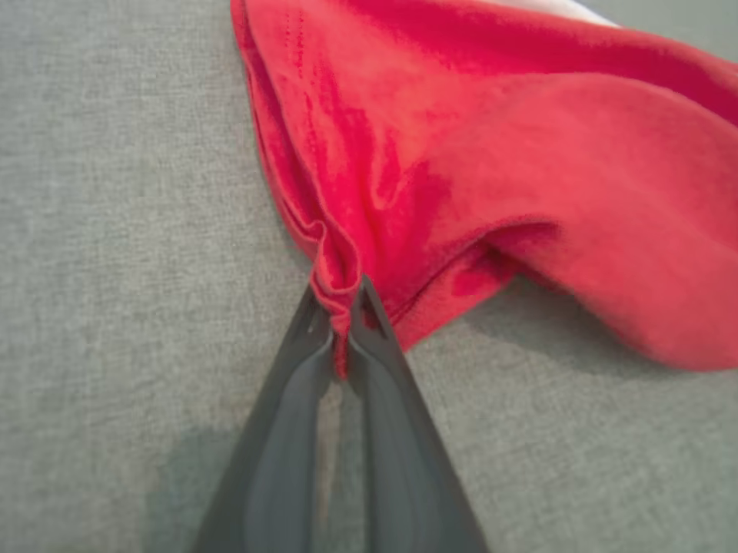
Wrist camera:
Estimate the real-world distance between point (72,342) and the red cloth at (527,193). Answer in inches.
It's about 4.5 inches.

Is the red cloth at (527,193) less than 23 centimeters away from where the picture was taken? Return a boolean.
True

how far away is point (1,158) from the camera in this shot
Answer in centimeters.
Looks like 8.9 centimeters.

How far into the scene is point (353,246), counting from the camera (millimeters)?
Roughly 94 millimeters.

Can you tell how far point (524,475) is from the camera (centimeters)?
9.5 centimeters, roughly.

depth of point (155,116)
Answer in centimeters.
Close to 10.7 centimeters.

